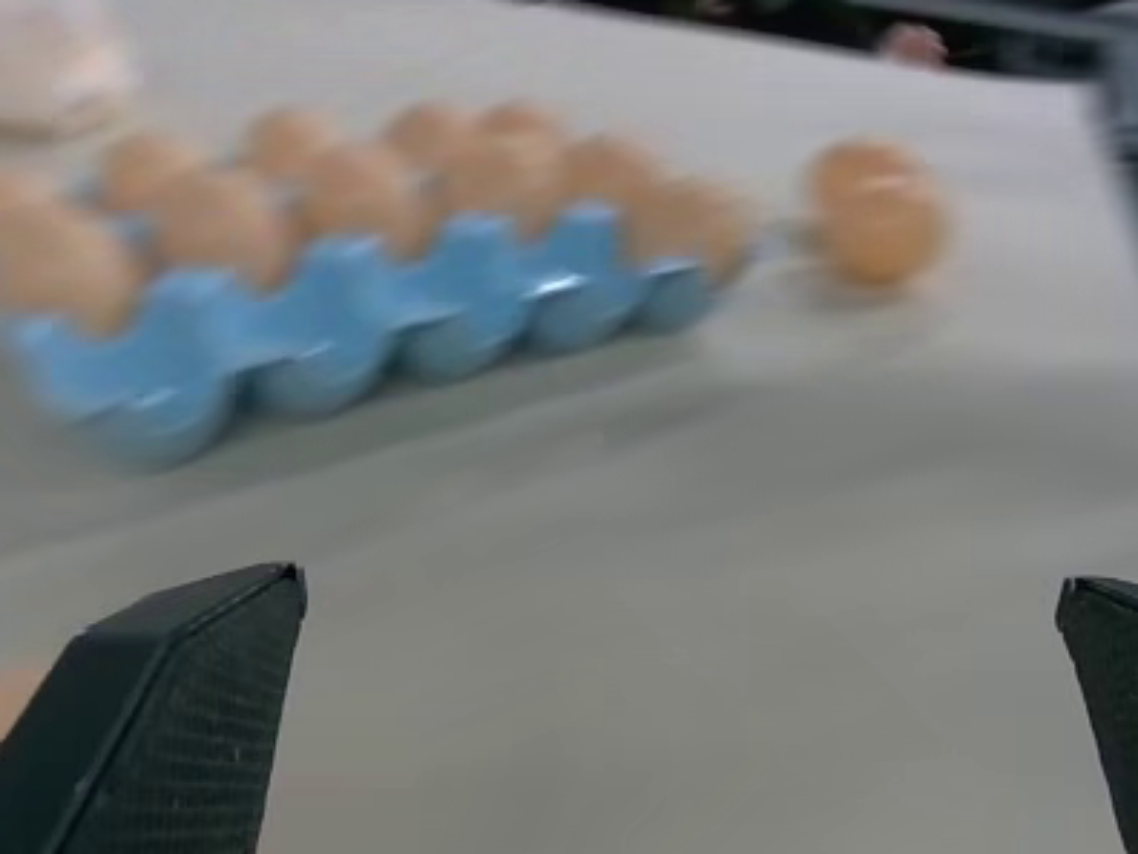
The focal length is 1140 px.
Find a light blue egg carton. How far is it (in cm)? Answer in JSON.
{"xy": [211, 352], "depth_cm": 29.5}
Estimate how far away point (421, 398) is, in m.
0.34
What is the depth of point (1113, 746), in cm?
9.5
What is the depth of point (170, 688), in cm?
7.3
